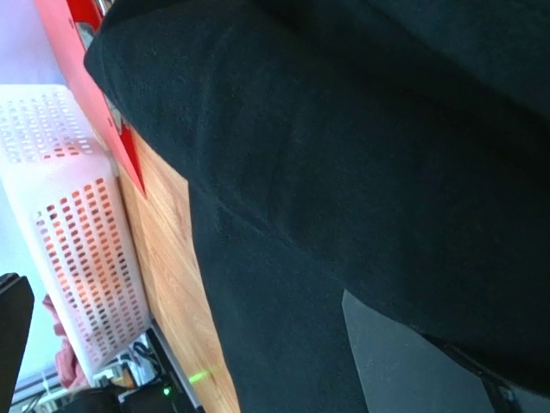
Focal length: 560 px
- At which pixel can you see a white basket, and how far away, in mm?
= column 72, row 225, 532mm
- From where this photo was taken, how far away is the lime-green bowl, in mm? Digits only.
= not found
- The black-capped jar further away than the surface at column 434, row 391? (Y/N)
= not in frame
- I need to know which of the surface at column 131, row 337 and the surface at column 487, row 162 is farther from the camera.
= surface at column 131, row 337
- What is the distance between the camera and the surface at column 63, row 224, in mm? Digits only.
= 522
